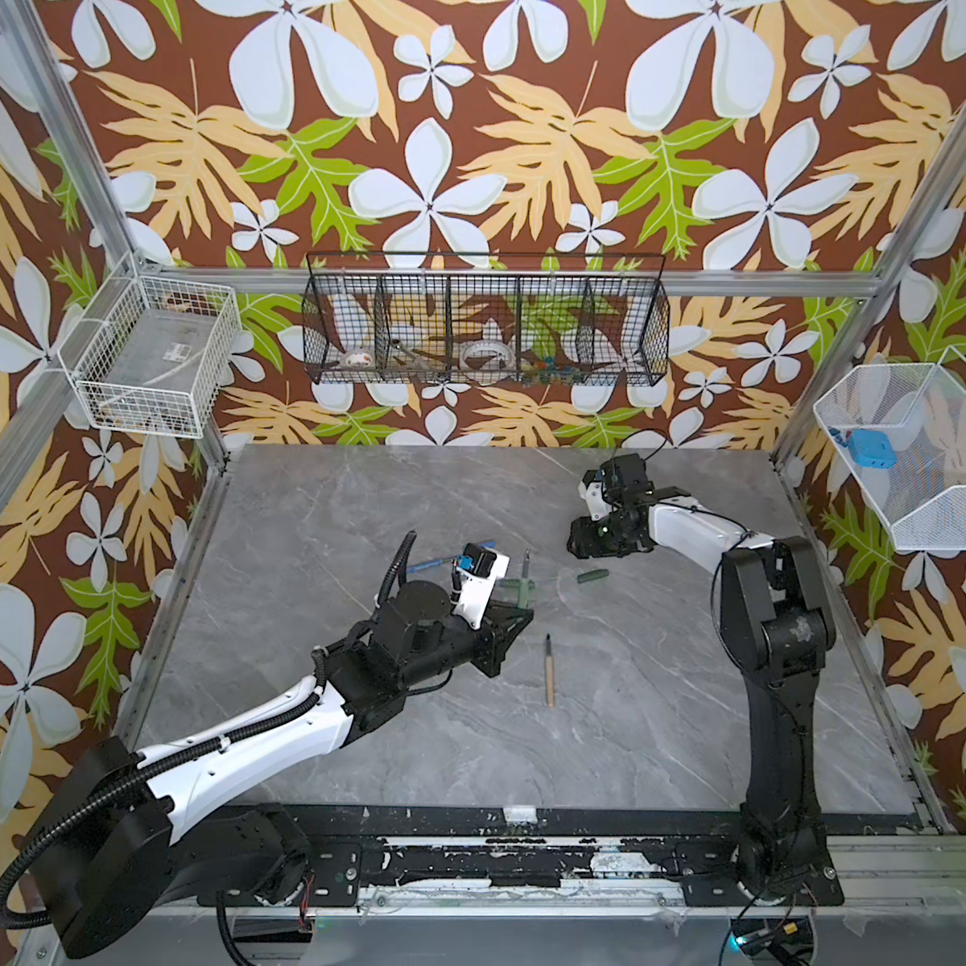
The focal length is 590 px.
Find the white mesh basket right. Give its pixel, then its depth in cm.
(948, 462), 82.4 cm
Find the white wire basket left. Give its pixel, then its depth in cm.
(152, 355), 87.4 cm
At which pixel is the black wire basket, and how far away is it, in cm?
(383, 317), 98.6 cm
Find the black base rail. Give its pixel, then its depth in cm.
(368, 856), 77.2 cm
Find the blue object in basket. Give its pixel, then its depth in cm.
(873, 448), 87.2 cm
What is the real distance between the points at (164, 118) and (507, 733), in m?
0.975
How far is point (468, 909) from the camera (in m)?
0.740
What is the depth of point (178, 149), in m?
0.813
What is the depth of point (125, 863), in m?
0.401
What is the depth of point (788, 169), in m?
0.834
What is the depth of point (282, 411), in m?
1.188
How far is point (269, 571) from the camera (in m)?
1.058
